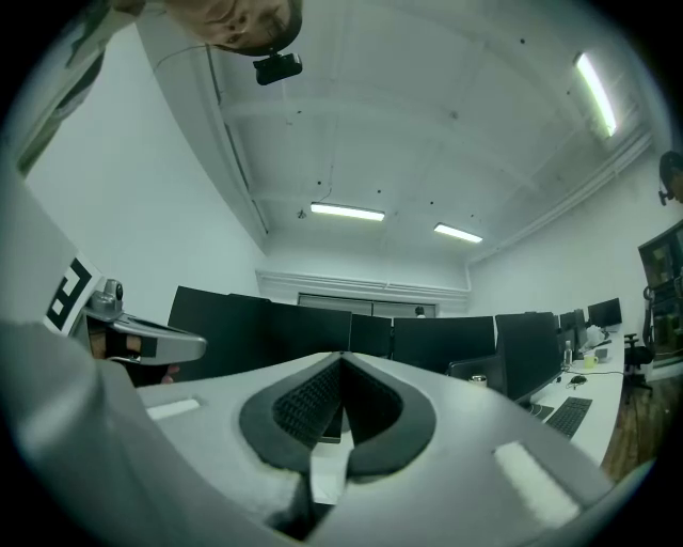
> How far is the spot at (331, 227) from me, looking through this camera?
The spot at (331, 227) sits about 3.634 meters away.
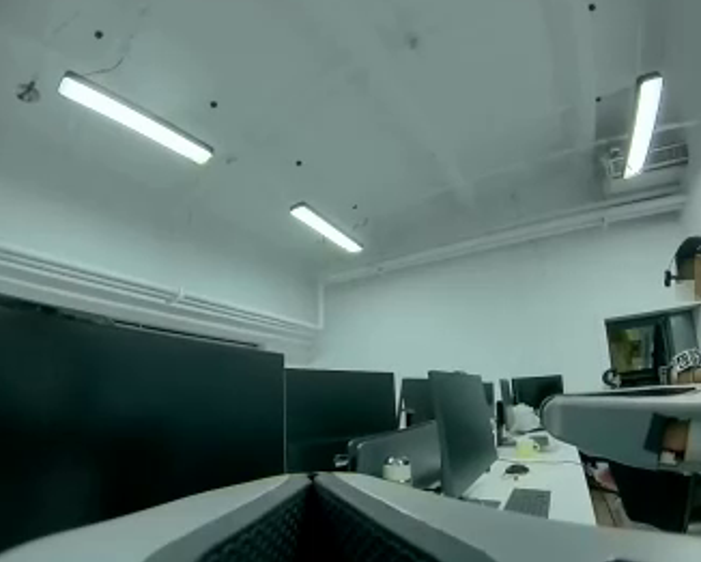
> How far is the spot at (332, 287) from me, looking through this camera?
The spot at (332, 287) sits about 5.137 meters away.
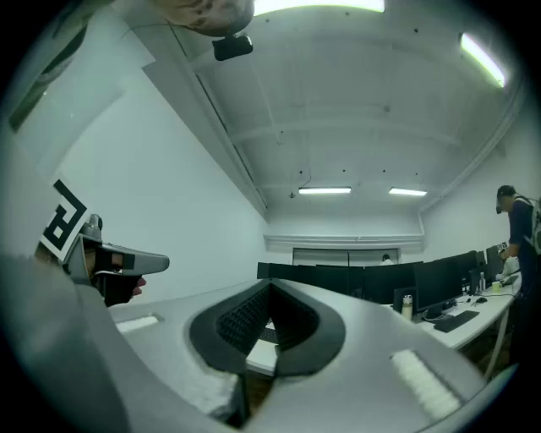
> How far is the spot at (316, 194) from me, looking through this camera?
The spot at (316, 194) sits about 3.713 meters away.
